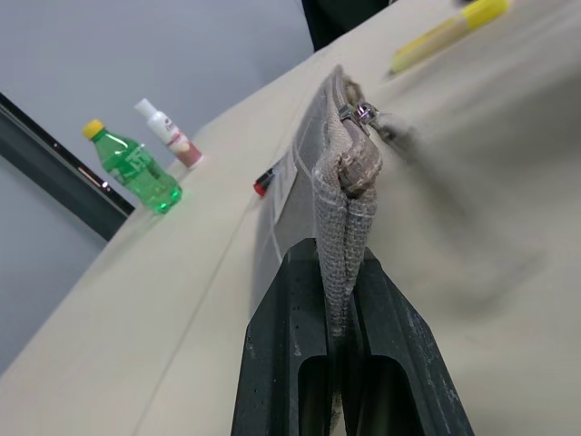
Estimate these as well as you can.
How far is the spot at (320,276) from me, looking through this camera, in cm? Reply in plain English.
Measured from the camera, the spot at (320,276) is 7.1 cm away.
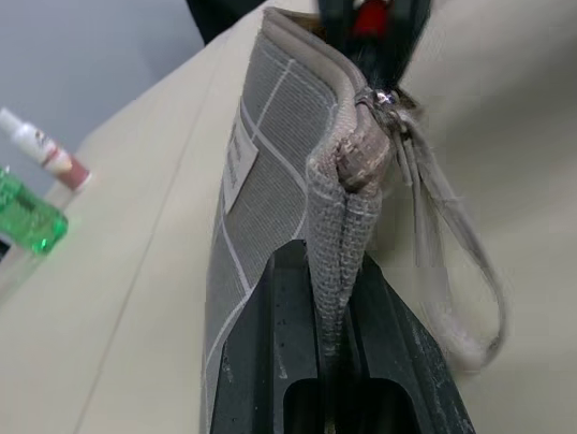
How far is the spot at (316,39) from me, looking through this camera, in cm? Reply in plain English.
Measured from the camera, the spot at (316,39) is 11.6 cm away.
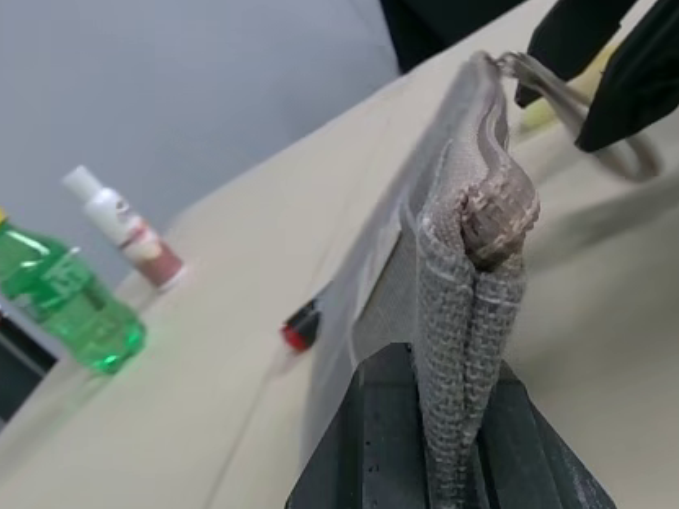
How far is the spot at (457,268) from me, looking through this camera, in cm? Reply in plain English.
Measured from the camera, the spot at (457,268) is 6.7 cm away.
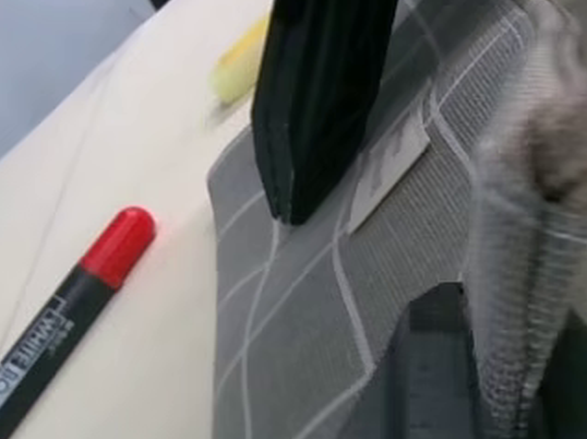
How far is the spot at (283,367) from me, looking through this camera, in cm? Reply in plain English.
Measured from the camera, the spot at (283,367) is 15.8 cm away.
